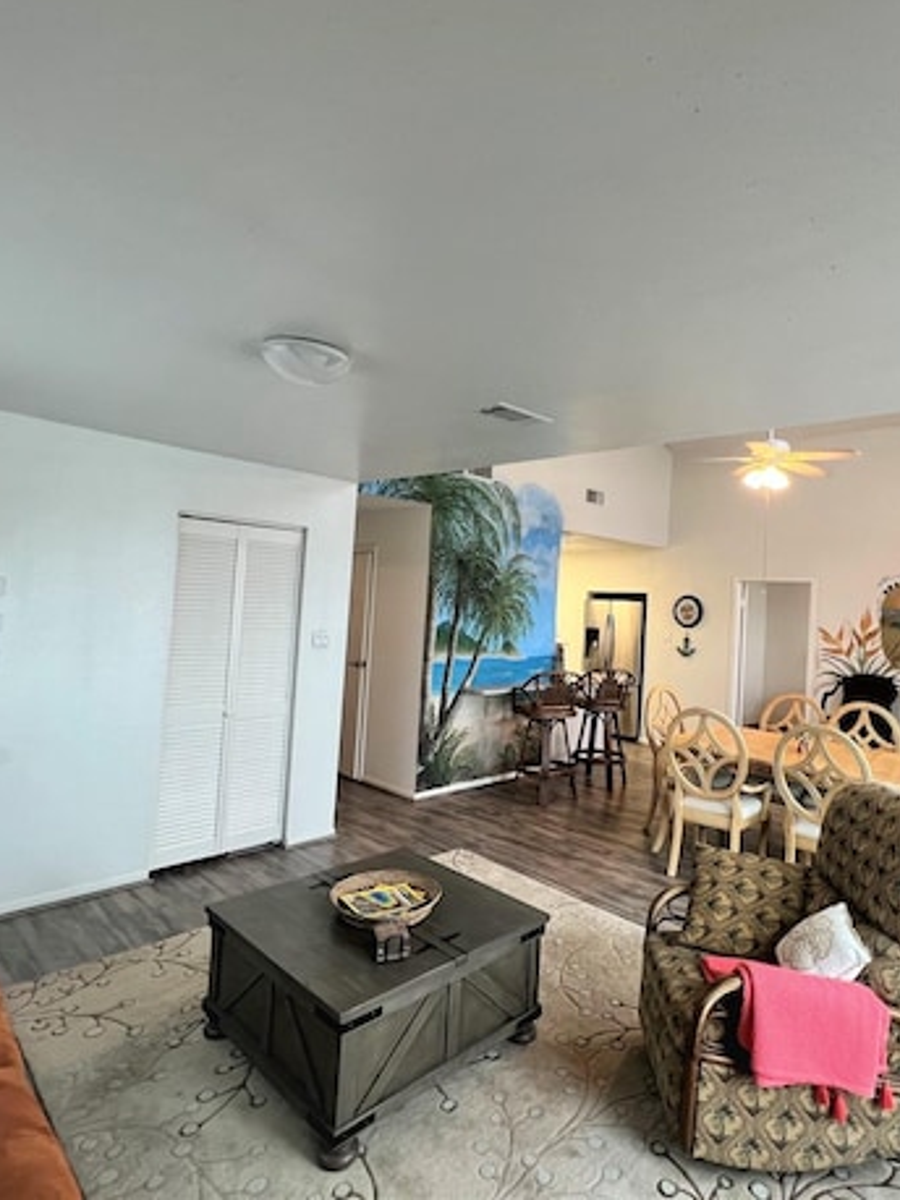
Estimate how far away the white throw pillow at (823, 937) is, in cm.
208.8
